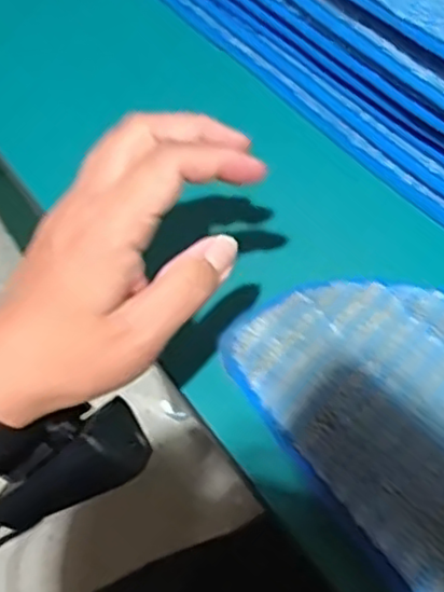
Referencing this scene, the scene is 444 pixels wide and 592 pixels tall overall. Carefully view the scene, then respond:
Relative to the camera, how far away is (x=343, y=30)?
1.236 ft

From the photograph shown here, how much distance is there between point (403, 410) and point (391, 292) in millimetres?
57

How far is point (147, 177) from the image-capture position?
10.32 inches

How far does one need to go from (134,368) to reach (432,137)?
21.0 centimetres

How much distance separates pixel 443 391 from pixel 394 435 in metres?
0.029

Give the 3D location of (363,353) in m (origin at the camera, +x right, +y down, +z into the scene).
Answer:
(0.064, 0.026, 0.313)

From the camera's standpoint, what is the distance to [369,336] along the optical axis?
12.42 inches

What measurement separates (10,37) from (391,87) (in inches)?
14.34

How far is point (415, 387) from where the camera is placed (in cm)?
30.1

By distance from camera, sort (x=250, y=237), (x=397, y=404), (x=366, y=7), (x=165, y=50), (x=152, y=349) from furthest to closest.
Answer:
(x=165, y=50)
(x=250, y=237)
(x=366, y=7)
(x=397, y=404)
(x=152, y=349)

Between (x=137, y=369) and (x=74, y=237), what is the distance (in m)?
0.055

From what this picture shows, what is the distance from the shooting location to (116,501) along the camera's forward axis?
41.06 inches

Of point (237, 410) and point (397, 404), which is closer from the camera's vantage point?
point (397, 404)

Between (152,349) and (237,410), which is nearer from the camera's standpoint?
(152,349)

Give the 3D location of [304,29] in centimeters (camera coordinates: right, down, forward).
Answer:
(4.9, -15.9, 40.9)

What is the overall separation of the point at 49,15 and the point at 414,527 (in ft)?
1.689

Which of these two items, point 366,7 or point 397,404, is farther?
point 366,7

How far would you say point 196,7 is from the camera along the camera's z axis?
48.2 cm

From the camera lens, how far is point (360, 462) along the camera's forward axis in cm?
29.5

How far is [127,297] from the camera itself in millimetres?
269

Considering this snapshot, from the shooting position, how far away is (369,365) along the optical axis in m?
0.310

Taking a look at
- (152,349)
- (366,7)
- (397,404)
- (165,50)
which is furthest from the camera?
(165,50)

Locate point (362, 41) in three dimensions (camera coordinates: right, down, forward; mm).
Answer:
(76, -139, 369)
